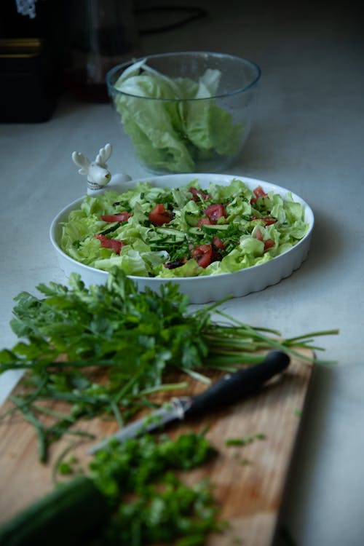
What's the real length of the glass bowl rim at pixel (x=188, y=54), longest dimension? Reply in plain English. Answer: I'd say 0.21 m.
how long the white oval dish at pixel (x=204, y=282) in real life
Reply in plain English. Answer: 0.27 m or so.
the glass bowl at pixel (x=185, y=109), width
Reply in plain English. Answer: That'd be about 0.18 m.
